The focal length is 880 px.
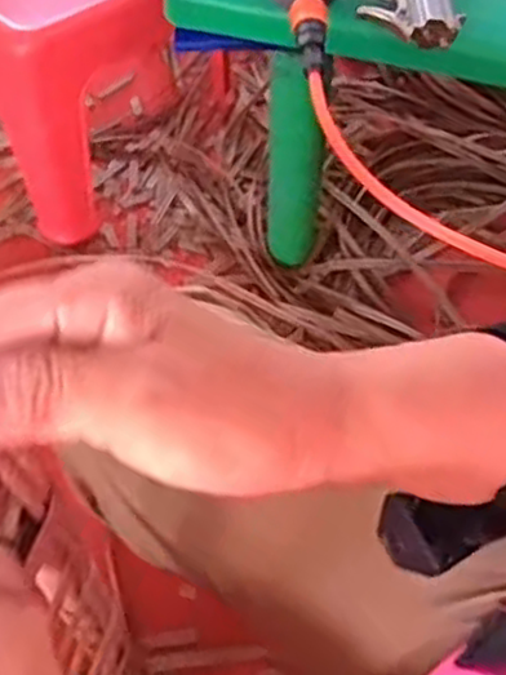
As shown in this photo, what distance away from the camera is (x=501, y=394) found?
303mm

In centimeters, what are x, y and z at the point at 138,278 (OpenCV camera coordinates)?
(-3.4, -1.8, 26.7)

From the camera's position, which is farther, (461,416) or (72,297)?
(461,416)

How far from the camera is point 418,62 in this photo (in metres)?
0.666

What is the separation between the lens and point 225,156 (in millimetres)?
1205

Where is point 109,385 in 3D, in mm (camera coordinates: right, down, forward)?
(-40, 12, 252)

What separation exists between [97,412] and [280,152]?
0.753 meters

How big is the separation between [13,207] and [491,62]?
0.708m

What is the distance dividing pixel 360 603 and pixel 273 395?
23.8cm

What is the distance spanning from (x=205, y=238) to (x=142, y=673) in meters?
0.496

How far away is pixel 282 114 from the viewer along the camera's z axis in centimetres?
91.3

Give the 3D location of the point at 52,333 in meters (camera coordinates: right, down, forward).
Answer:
(-0.058, -0.002, 0.258)

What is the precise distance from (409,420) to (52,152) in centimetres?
76.9

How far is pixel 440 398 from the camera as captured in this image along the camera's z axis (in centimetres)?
29.6

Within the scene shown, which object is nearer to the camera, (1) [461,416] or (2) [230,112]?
(1) [461,416]

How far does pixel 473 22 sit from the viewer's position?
0.635m

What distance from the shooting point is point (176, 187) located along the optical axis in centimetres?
117.0

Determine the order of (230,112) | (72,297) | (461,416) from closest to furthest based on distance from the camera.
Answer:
1. (72,297)
2. (461,416)
3. (230,112)

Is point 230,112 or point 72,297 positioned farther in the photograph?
point 230,112

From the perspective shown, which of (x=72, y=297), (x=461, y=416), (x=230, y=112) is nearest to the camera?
(x=72, y=297)

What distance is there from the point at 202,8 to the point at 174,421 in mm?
504

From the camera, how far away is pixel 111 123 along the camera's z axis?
1.250 meters

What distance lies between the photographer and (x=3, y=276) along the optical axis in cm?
107.9
